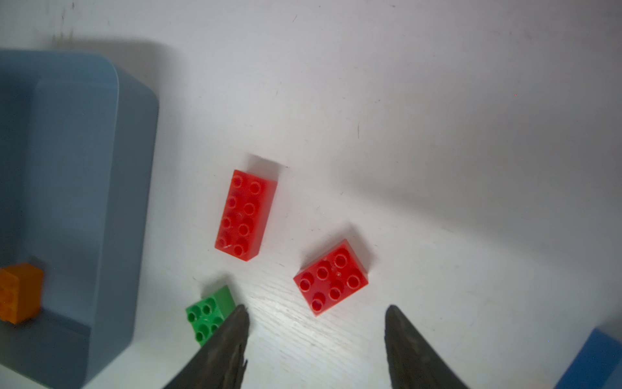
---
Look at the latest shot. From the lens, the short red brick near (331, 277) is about 16.1 centimetres away.
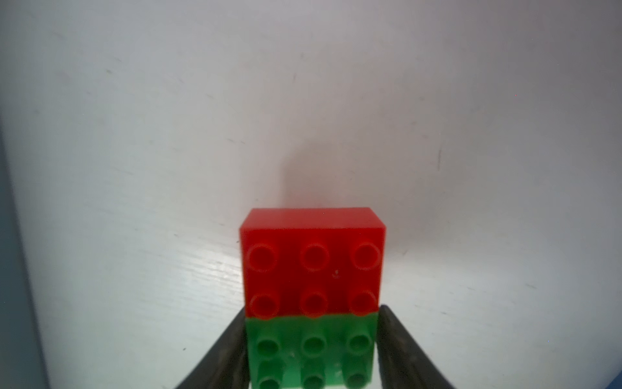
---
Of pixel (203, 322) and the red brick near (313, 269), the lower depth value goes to the red brick near (313, 269).
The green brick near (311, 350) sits 7.3 centimetres from the camera.
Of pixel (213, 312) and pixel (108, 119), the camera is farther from pixel (213, 312).
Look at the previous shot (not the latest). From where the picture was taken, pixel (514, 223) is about 15.4 centimetres away.
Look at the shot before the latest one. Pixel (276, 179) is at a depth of 18.7 centimetres.
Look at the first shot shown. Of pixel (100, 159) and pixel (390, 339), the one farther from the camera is pixel (100, 159).
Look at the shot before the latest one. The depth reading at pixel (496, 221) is 15.6 centimetres.
